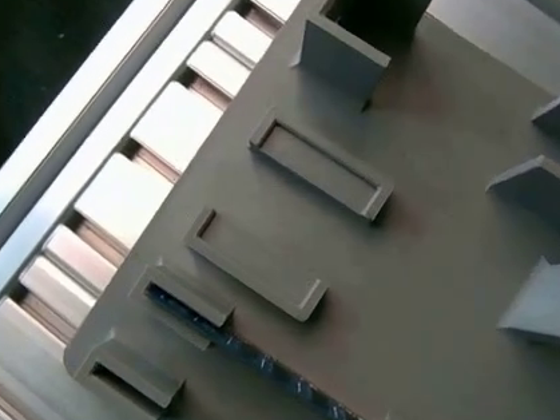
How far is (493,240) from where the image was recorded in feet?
0.717

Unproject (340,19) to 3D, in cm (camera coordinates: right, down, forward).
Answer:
(2.2, -7.2, 20.9)

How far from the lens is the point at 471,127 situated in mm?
224

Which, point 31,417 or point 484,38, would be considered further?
point 484,38

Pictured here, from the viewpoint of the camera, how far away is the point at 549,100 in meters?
0.227

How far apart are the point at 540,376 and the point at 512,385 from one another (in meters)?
0.012

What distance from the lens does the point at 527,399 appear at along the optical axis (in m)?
0.213

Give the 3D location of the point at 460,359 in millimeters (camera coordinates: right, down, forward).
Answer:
(72, 60, 213)

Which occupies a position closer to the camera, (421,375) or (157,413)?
(157,413)

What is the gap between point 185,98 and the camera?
0.230 m

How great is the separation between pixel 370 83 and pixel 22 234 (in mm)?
156

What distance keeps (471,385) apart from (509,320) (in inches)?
1.19

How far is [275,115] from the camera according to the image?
0.210 m

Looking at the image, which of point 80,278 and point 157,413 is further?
point 80,278

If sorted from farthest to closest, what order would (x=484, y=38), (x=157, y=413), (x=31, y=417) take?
(x=484, y=38) > (x=31, y=417) > (x=157, y=413)

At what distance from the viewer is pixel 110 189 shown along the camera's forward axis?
0.735 feet

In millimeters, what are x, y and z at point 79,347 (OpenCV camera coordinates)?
(-83, 57, 210)

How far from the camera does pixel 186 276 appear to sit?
213mm

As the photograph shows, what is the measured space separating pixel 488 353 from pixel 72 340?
0.169 m

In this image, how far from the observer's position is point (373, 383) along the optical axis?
211 mm

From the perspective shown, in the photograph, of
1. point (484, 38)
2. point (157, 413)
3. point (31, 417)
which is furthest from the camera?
point (484, 38)

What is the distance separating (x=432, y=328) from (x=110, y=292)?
0.432ft

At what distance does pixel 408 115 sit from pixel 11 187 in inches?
6.72
